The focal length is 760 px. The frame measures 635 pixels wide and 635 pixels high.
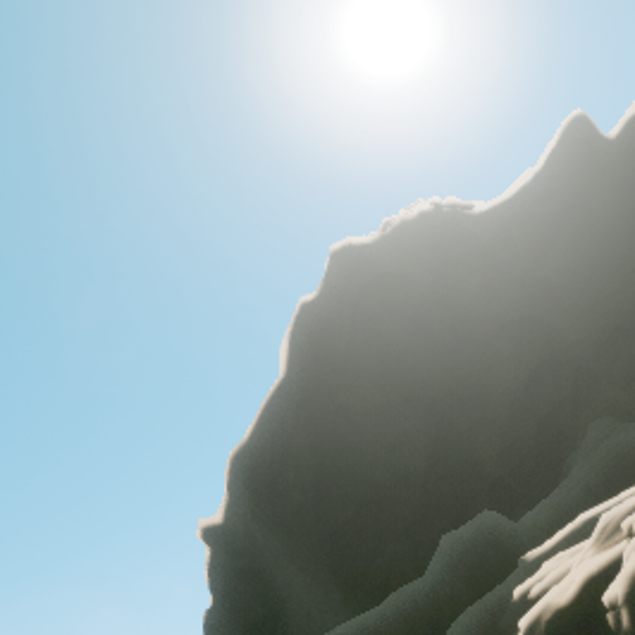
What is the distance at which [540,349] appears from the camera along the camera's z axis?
39588 millimetres

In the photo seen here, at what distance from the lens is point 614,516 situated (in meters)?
13.5

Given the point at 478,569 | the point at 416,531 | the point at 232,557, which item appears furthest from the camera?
the point at 232,557

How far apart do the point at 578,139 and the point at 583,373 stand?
14149mm

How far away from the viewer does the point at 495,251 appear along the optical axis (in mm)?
42174

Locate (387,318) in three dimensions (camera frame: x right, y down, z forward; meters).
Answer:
(3.93, -0.17, 41.60)

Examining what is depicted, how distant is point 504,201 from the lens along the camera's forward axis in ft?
145

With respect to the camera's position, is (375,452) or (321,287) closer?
(375,452)

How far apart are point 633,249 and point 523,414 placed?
11.3m

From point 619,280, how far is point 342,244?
1580cm

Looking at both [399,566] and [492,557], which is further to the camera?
[399,566]

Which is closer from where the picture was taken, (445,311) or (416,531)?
(416,531)

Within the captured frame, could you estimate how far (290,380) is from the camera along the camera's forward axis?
46.4m

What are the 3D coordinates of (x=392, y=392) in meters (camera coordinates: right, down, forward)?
(4.01, 3.62, 40.23)

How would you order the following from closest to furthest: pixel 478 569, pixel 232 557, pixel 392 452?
pixel 478 569, pixel 392 452, pixel 232 557

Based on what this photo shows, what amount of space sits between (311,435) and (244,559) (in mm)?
14384

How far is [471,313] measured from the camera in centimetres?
4134

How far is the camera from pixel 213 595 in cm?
5488

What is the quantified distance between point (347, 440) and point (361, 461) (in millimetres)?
1293

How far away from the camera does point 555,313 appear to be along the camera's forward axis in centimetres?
4119

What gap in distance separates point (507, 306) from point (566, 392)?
5.80 metres

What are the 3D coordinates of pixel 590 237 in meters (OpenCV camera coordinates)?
(15.31, -4.62, 41.82)

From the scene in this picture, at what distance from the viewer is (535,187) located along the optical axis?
1715 inches
